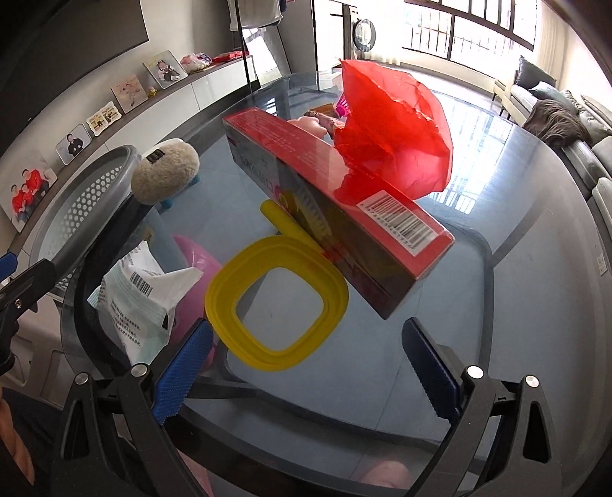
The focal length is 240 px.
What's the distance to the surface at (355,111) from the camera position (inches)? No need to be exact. 4 inches
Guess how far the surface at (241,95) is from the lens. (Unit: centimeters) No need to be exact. 141 centimeters
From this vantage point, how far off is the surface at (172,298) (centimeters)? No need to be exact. 11 centimeters
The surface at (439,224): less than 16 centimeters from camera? yep
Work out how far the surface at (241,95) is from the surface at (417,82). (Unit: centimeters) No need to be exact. 184 centimeters
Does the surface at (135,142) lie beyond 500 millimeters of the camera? yep
